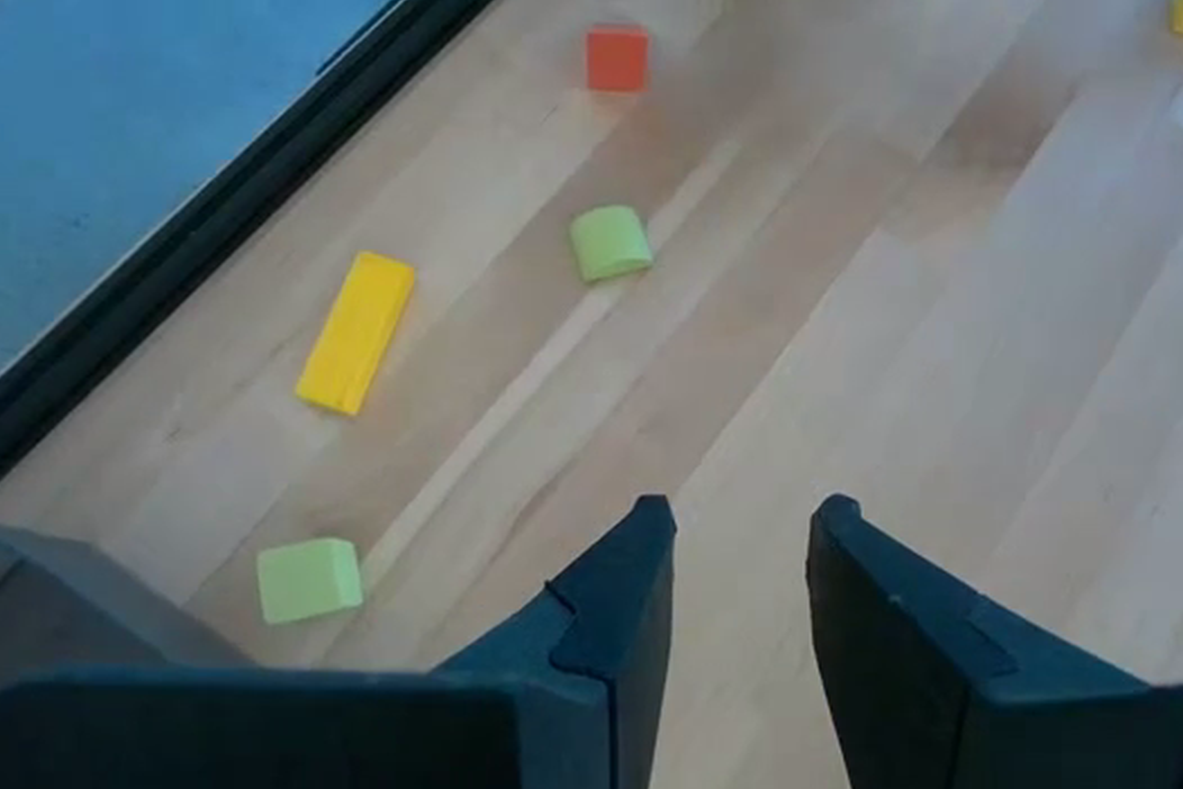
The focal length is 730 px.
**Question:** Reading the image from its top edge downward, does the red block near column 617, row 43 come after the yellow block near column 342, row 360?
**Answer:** no

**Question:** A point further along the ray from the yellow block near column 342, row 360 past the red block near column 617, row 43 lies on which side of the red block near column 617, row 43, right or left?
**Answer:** right

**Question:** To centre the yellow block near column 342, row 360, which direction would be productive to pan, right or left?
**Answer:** left

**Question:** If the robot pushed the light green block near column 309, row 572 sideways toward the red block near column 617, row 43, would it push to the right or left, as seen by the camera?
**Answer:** right

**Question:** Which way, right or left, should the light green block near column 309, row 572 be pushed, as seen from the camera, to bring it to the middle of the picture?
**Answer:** right

